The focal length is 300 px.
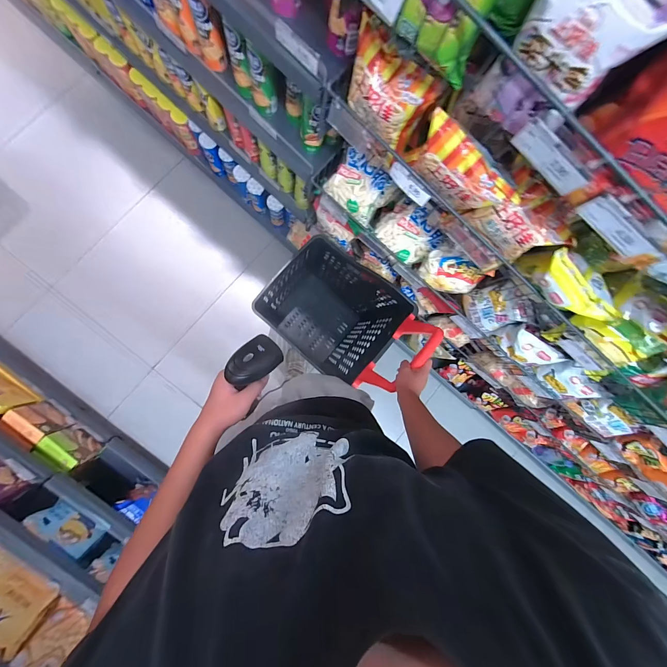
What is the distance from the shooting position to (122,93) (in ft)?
4.320

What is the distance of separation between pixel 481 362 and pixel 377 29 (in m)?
1.059

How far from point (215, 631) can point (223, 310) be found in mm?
1450

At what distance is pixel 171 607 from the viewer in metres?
0.211

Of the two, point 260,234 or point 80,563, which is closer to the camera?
point 80,563

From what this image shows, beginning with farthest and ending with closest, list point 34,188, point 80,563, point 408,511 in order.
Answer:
point 34,188
point 80,563
point 408,511

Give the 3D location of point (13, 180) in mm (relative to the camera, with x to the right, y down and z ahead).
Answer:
(-1460, -698, 1367)

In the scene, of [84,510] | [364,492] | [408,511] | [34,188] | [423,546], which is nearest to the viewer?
[423,546]

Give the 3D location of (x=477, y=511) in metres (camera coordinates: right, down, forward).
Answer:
(0.125, 0.155, 0.261)

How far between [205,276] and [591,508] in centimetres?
235.1

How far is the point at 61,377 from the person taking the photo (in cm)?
131.1

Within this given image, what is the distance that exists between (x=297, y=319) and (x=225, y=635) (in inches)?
52.19

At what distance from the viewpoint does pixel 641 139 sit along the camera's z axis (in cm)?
31.3

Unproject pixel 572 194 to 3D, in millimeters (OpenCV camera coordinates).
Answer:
(315, -183, 395)

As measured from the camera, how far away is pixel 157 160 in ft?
4.665

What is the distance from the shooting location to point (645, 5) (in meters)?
0.260

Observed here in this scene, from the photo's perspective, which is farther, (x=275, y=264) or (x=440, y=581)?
(x=275, y=264)

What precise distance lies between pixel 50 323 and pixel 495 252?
1.764 metres

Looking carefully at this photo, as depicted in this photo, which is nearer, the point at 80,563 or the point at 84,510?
the point at 80,563

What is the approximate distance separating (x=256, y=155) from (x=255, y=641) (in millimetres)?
1237

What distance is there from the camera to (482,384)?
1428 millimetres

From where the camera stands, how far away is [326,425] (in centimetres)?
46.7

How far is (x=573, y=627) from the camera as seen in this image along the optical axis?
179mm
